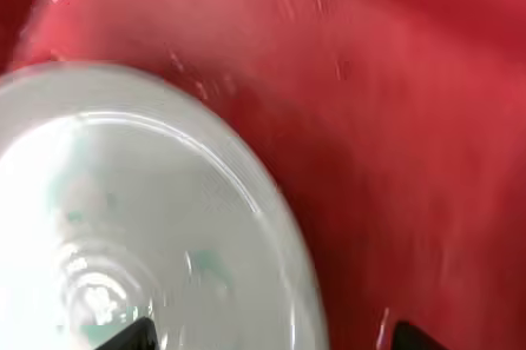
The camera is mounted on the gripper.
In the wrist camera image, does the white plate at (94,215) need to be moved right or left to be at the red tray at (438,107)? right
On screen, relative to the white plate at (94,215), is the red tray at (438,107) up or down? up
Does forward motion of 8.8 cm put the gripper's fingertips on the near side of the point level with the white plate at (94,215)? True or false? false
Is a 3 cm forward movement of the gripper going to undershoot the red tray at (438,107) with the fingertips? True or false? true
